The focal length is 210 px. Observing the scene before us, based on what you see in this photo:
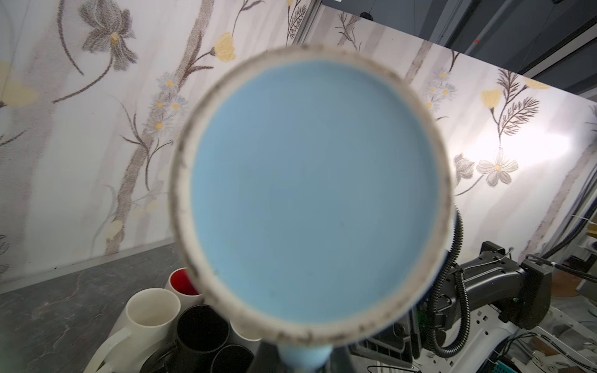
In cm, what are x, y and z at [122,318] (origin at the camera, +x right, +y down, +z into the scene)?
(-28.6, 19.5, 32.4)

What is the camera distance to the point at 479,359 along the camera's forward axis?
0.342 m

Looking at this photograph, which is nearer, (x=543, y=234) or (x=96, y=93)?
(x=96, y=93)

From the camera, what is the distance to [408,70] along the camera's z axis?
734mm

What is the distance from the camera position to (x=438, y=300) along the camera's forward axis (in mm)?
258

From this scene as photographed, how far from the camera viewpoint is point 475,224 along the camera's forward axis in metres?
0.681

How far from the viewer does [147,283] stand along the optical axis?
48.6 cm

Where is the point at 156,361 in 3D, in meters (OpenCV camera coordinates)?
(-0.044, 0.049, 0.062)

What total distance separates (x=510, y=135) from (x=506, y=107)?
0.086 metres

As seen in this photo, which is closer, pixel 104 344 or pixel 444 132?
pixel 104 344

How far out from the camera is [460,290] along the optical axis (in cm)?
27.6

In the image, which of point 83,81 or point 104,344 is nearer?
point 104,344

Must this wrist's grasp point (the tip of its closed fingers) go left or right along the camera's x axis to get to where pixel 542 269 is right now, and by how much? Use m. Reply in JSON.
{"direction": "right", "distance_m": 0.364}

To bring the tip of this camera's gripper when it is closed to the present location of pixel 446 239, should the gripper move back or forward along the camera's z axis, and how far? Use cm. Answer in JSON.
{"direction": "back", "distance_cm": 4.4}

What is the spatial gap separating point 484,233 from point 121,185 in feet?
3.425

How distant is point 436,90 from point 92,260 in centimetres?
107.6

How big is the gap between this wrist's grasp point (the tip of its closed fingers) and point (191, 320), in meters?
0.045

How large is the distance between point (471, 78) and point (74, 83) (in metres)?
1.012

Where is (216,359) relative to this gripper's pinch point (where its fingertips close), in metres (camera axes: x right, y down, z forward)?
(-0.139, 0.205, 0.232)

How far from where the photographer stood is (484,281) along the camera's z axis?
30.0 cm

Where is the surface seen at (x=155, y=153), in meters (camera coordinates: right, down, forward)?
(-0.389, -0.074, 0.537)

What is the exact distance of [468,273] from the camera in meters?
0.307

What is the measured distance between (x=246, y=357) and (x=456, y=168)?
0.767 meters

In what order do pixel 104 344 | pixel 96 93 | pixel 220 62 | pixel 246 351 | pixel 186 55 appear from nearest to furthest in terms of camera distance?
pixel 104 344, pixel 246 351, pixel 96 93, pixel 186 55, pixel 220 62

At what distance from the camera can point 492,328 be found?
33.9 centimetres

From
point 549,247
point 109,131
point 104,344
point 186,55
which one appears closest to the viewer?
point 104,344

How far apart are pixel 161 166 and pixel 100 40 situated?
282mm
